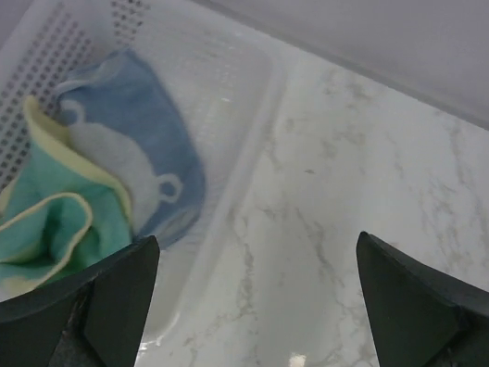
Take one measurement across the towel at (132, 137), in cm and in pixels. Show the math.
Real size ≈ 22.5 cm
Endpoints: (85, 67), (191, 225)
Apparent size = sqrt((191 - 85)^2 + (225 - 67)^2) = 190 px
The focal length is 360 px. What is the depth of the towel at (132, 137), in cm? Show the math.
Distance from the camera = focal length * real size / apparent size = 360 * 22.5 / 190 = 42.6 cm
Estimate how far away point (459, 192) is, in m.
0.525
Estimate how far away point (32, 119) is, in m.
0.364
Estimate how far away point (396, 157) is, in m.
0.521
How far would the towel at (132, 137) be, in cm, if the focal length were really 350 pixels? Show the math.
Distance from the camera = focal length * real size / apparent size = 350 * 22.5 / 190 = 41.4 cm
